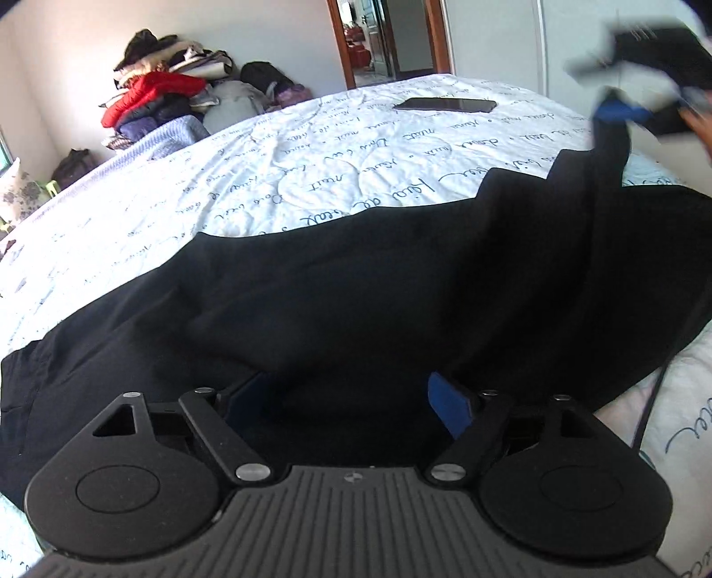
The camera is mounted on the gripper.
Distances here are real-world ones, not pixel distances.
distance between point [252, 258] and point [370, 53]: 428cm
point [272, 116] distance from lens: 61cm
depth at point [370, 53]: 327cm
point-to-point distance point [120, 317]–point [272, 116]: 55cm
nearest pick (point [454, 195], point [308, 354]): point [308, 354]
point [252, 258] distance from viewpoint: 24cm
